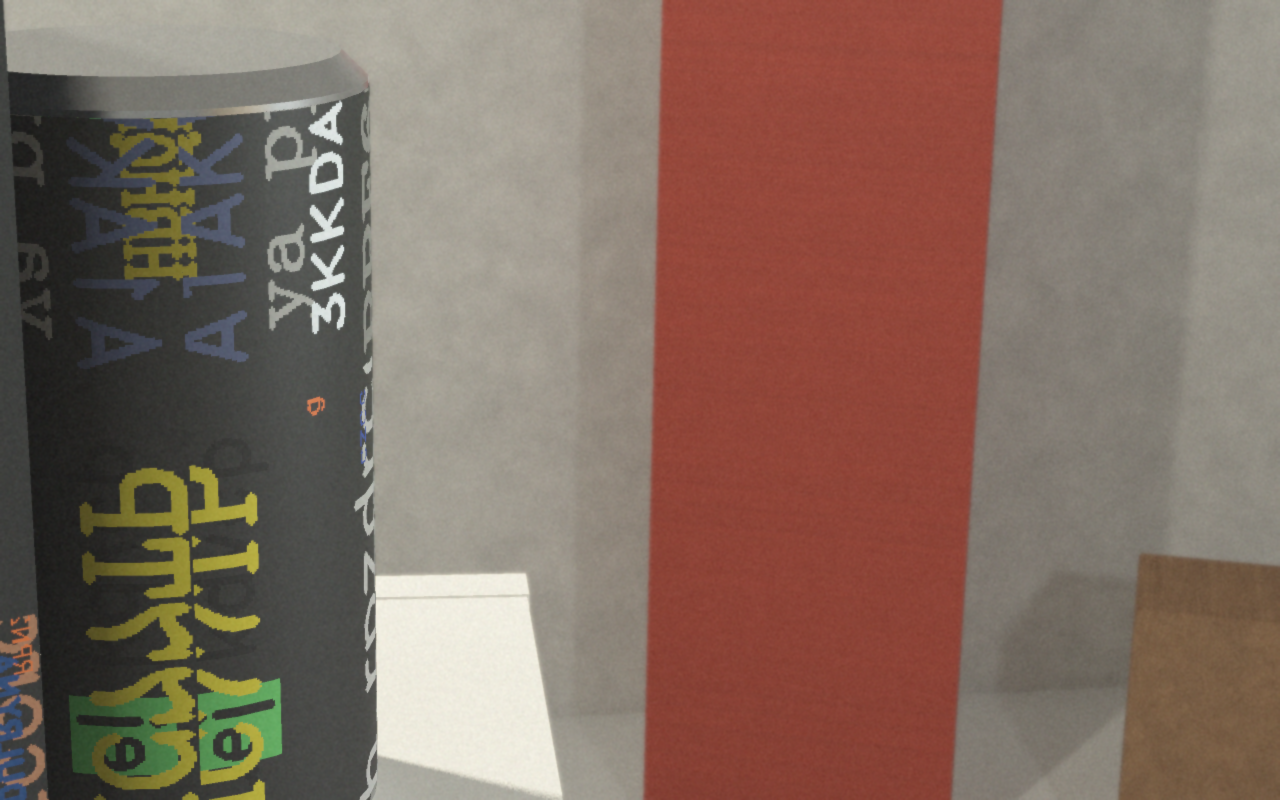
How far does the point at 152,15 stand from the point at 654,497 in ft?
3.170

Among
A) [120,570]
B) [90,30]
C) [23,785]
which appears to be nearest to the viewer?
[23,785]

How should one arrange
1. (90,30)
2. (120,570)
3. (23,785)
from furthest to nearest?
(90,30) → (120,570) → (23,785)

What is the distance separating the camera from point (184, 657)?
325 mm

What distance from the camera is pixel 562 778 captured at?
3.356m

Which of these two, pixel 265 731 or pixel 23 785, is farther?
pixel 265 731

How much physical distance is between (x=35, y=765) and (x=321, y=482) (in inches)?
2.47

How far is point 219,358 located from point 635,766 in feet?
10.287

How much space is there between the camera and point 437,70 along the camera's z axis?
325.1cm

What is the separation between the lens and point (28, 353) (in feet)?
1.026

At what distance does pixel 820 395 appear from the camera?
3.000 meters

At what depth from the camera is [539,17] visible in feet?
10.684

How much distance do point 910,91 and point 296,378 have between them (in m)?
2.602

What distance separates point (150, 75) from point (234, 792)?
105 millimetres

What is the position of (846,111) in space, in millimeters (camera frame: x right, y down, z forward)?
(262, -367, 2892)

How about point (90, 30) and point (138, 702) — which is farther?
point (90, 30)

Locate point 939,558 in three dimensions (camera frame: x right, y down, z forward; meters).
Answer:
(0.398, 0.211, 3.023)

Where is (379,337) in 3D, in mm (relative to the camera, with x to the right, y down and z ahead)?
(-383, -92, 3345)

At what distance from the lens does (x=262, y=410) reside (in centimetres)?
32.1

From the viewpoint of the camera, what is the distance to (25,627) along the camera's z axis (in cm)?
28.3

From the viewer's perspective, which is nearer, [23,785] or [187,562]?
[23,785]

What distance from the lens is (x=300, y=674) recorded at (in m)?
0.336

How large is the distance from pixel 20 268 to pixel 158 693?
6.4 cm
